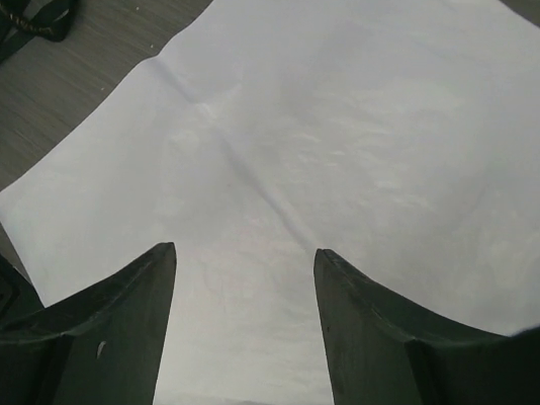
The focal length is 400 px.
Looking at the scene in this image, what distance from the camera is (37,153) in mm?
437

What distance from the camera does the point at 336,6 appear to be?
392mm

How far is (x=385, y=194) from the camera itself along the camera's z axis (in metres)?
0.347

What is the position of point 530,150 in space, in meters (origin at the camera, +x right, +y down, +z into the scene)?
(0.210, -0.042, 0.329)

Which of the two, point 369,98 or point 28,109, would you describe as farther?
point 28,109

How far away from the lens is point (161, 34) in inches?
16.98

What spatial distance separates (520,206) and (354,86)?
17.1 cm

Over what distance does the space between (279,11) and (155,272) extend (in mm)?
360

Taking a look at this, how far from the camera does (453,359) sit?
0.165 feet

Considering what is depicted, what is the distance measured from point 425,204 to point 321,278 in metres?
0.229

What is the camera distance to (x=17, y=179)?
43.5 cm

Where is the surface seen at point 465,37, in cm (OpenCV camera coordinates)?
(17.3, -14.5, 35.9)

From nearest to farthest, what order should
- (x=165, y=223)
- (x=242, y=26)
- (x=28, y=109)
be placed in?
(x=165, y=223), (x=242, y=26), (x=28, y=109)

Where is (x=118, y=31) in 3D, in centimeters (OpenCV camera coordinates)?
(-17.3, -19.5, 44.5)

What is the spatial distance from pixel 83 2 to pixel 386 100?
0.376 meters

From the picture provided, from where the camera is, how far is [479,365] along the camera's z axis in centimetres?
4.8

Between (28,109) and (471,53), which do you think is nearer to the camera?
(471,53)

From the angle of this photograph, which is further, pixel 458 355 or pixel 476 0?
pixel 476 0

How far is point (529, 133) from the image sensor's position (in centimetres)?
33.2

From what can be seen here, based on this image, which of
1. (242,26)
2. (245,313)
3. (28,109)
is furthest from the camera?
(28,109)

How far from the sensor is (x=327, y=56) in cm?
38.3

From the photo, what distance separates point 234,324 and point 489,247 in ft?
0.727

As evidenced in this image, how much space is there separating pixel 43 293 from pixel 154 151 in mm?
189
